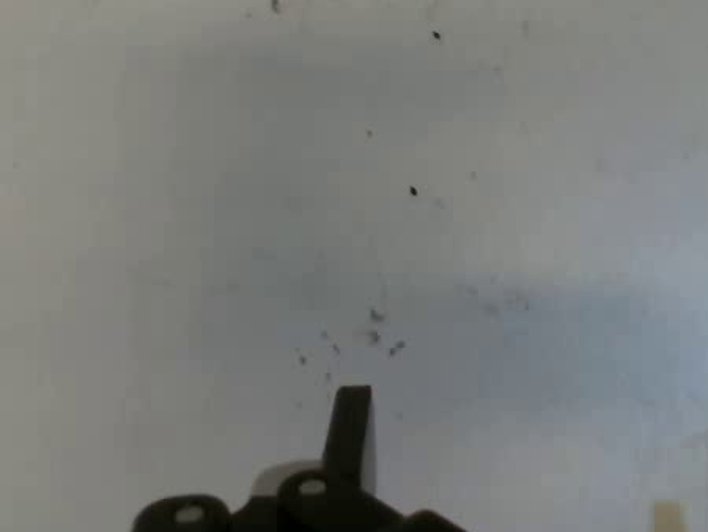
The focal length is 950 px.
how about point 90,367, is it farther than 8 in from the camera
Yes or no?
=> Yes
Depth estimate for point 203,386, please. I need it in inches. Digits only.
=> 11.8
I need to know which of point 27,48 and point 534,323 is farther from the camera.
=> point 27,48
